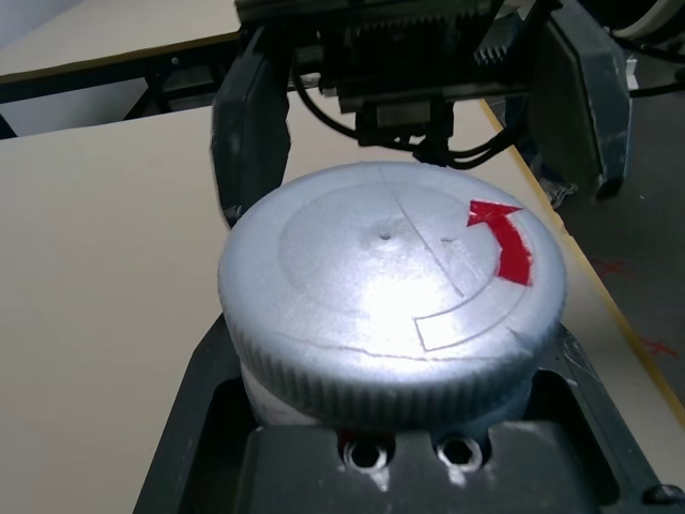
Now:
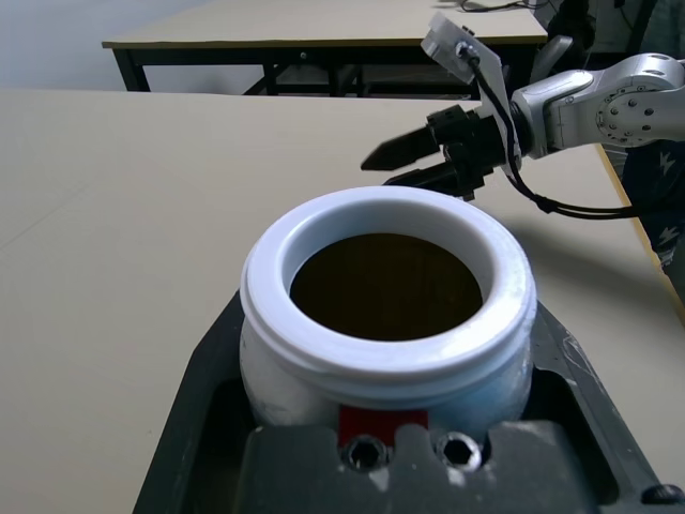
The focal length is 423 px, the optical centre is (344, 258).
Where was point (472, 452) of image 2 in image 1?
on the gripper
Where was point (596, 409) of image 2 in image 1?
on the gripper
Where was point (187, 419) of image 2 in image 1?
on the gripper
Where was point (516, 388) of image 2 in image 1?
on the gripper
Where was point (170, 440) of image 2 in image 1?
on the gripper
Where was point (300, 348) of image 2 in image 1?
moved
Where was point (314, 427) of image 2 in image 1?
on the gripper
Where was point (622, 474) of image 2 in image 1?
on the gripper
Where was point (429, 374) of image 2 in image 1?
moved
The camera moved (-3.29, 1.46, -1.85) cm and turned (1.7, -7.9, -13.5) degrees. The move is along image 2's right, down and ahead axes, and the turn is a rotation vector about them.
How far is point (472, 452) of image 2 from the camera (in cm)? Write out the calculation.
Same point in image 1: it moves with the camera, so can't triangulate
Estimated depth ≈ 6.0 cm
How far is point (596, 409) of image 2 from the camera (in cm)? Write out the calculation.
Same point in image 1: it moves with the camera, so can't triangulate
Estimated depth ≈ 7.0 cm
